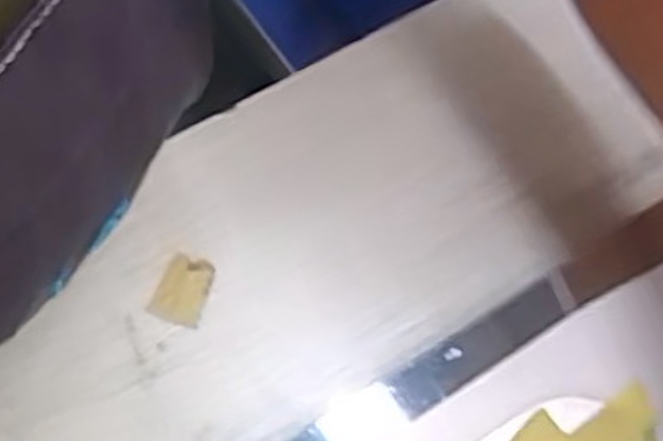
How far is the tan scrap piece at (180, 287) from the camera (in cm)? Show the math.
Edges: (199, 257), (171, 325)
Real size ≈ 2.4 cm
Size in pixels = √((199 − 171)² + (325 − 257)²) = 74 px
Focal length ≈ 1030 px
Distance = focal length × real size ÷ size in pixels = 1030 × 2.4 ÷ 74 = 33.4 cm
